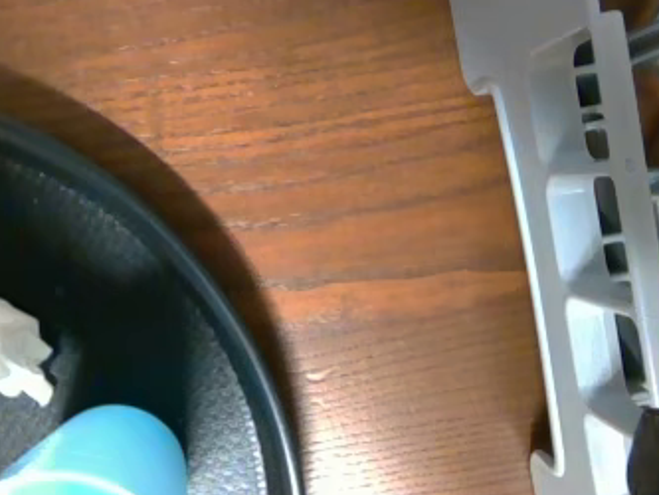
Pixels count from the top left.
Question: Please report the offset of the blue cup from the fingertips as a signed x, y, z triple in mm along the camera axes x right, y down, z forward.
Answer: (-58, 36, 88)

